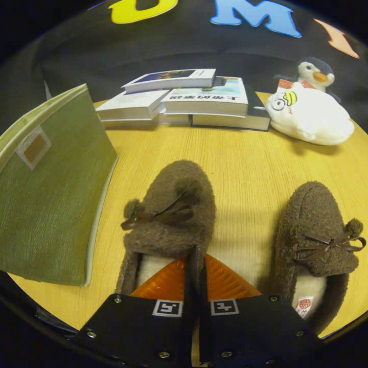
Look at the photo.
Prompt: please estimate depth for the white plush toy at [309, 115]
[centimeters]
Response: Around 21 cm.

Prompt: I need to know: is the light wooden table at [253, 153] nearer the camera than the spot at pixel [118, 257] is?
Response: No.

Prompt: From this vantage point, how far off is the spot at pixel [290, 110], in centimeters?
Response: Around 24 cm.

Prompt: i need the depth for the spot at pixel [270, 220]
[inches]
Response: Around 7 in.

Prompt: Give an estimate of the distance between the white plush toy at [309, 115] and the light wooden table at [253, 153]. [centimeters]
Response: Around 14 cm.

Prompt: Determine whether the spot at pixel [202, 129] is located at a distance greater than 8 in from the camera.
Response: Yes.

